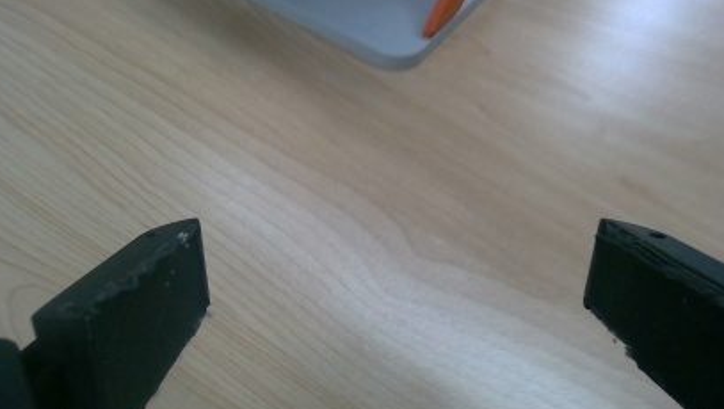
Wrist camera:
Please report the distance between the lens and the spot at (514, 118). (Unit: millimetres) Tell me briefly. In this image, the depth of the spot at (514, 118) is roughly 242 millimeters.
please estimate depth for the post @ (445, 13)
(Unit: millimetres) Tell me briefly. The post @ (445, 13) has a depth from the camera of 253 millimeters.
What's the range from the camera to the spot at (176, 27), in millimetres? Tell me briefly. The camera is separated from the spot at (176, 27) by 275 millimeters.
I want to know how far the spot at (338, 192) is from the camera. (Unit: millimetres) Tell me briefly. Relative to the camera, the spot at (338, 192) sits at a depth of 211 millimeters.
